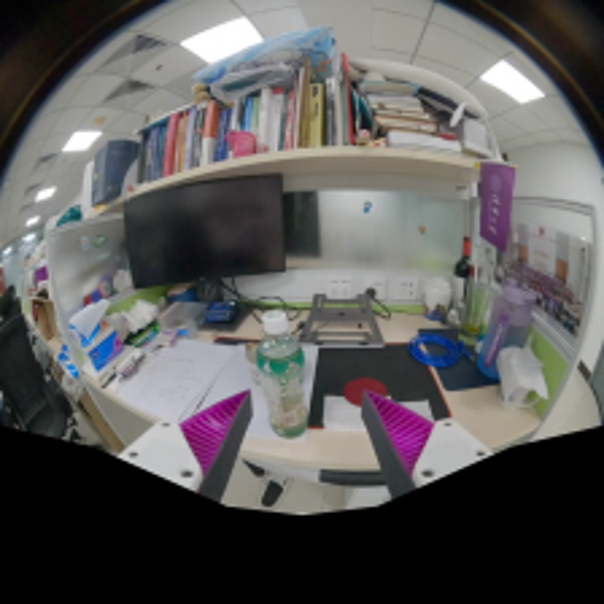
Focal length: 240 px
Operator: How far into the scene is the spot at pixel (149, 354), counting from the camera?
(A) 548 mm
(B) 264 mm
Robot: (A) 548 mm
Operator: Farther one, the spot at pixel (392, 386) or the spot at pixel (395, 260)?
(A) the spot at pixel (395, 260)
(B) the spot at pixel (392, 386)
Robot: (A) the spot at pixel (395, 260)
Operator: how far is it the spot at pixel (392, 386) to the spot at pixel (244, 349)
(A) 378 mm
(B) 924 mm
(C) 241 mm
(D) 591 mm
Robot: (A) 378 mm
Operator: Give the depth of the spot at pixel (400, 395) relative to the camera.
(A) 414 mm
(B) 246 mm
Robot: (A) 414 mm
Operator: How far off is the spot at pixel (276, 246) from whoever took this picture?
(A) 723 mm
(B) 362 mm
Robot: (A) 723 mm
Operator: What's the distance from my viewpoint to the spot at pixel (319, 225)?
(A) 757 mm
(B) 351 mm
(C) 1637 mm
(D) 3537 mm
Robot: (A) 757 mm
